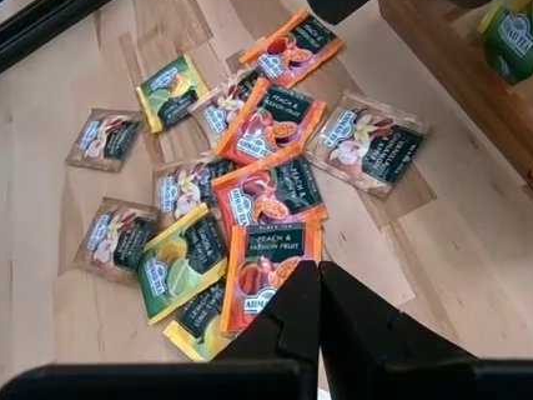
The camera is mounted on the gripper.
How much is the width of the lime-green packet at (184,261)?
Answer: 2.9 inches
depth of the lime-green packet at (184,261)
Answer: 11.8 inches
